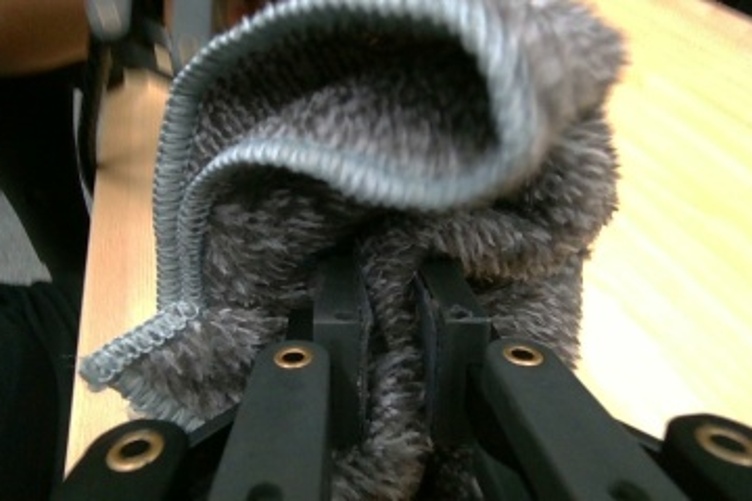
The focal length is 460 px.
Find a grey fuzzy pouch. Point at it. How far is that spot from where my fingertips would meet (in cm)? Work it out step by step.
Where the fingertips would meet: at (379, 276), depth ≈ 11.2 cm
Grey fuzzy pouch: at (385, 130), depth ≈ 7.7 cm
Ahead = object depth - fingertip depth = 7.7 - 11.2 = -3.5 cm
Right of the fingertips ≈ -0.2 cm
Down from the fingertips ≈ -2.7 cm
Straight-line distance = sqrt(ahead^2 + right^2 + down^2) = sqrt((-3.5)^2 + (-0.2)^2 + (-2.7)^2) = 4.4 cm
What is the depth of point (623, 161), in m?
0.300
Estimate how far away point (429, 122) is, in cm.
7.5
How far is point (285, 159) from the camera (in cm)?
8.0
